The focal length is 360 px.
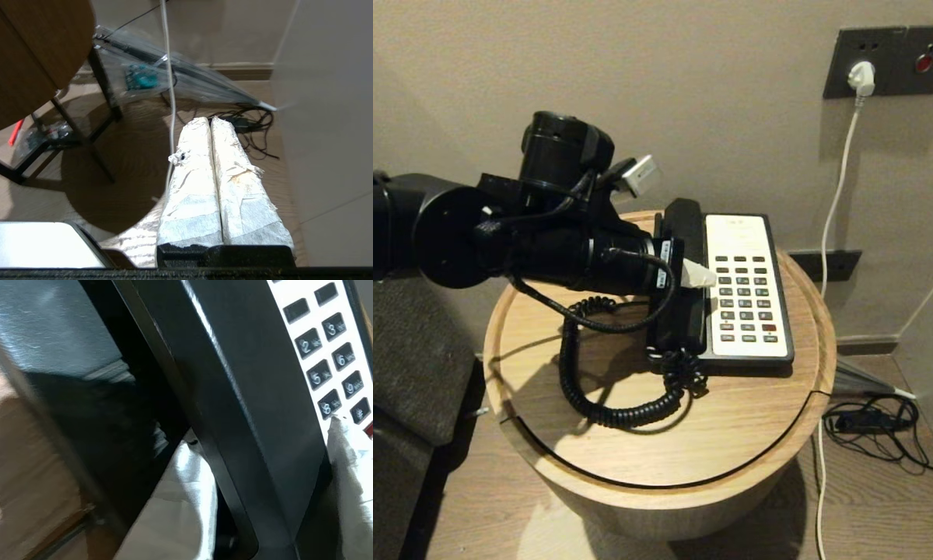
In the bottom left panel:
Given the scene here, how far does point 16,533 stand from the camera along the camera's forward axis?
0.455 feet

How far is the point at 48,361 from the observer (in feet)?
0.47

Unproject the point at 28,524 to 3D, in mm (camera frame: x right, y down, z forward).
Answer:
(-58, 39, 141)

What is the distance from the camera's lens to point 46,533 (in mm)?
144

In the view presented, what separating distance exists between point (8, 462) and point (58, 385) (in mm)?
33

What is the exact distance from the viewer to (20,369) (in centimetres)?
13.7

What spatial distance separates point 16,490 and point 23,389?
37 millimetres

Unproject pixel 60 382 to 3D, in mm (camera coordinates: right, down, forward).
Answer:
(-46, -14, 143)

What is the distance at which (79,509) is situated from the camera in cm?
15.0

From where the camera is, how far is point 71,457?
0.14 meters

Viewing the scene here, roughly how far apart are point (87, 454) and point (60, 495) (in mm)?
20

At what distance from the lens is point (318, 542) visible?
119 mm

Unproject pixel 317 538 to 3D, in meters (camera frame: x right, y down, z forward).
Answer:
(0.046, 0.041, 0.119)

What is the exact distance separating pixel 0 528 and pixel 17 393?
0.05 meters

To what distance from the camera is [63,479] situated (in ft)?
0.49

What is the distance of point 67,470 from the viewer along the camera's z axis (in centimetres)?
14.8
